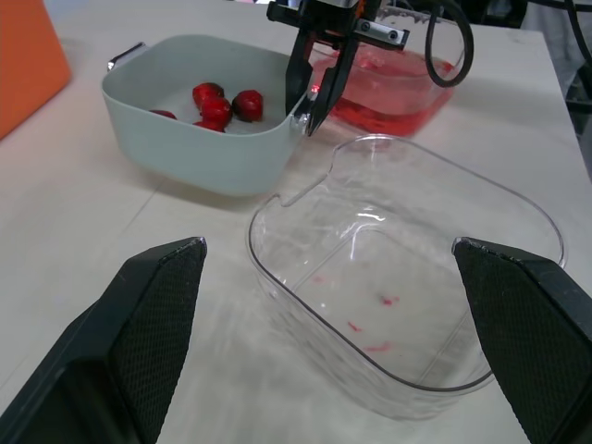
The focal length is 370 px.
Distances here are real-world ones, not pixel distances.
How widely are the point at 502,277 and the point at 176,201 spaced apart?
29.3cm

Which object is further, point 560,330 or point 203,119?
point 203,119

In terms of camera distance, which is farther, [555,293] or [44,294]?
[44,294]

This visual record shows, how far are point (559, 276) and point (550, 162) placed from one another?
359 mm

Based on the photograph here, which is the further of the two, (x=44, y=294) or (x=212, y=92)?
(x=212, y=92)

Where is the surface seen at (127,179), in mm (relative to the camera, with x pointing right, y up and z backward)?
(-165, 39, -346)

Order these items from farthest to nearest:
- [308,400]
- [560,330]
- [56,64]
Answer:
[56,64]
[308,400]
[560,330]

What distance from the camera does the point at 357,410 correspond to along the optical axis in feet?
0.69

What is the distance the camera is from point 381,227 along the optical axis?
304mm

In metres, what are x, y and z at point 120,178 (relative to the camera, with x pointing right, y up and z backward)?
(-0.172, 0.041, -0.349)

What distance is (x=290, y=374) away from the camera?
22.4 cm

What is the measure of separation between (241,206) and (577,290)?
0.27 metres

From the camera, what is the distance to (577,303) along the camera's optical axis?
6.3 cm

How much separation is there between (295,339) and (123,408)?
7.37 inches

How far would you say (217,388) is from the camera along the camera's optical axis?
221 millimetres

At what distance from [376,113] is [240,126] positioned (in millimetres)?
139

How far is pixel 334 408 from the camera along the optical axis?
212 mm

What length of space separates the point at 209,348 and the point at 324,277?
0.10m

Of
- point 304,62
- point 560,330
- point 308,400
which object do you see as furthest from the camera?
point 304,62

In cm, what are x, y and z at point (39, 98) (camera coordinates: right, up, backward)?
(-31.2, 14.7, -43.2)

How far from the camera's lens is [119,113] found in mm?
273

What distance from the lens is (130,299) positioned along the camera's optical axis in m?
0.06

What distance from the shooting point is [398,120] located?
37.0cm
